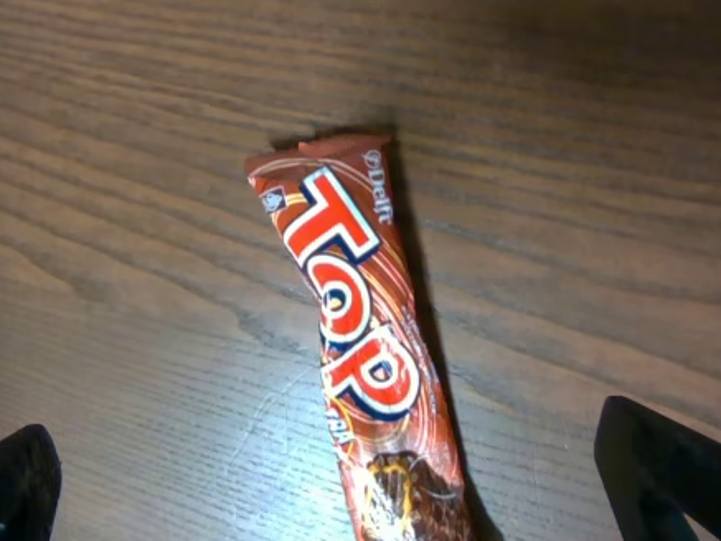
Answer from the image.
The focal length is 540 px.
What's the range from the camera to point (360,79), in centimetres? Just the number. 19.6
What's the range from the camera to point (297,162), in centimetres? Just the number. 18.4
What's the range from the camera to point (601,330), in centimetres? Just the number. 19.2
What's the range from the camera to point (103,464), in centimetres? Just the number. 23.6
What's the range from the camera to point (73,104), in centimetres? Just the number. 21.9
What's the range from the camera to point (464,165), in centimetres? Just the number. 19.3
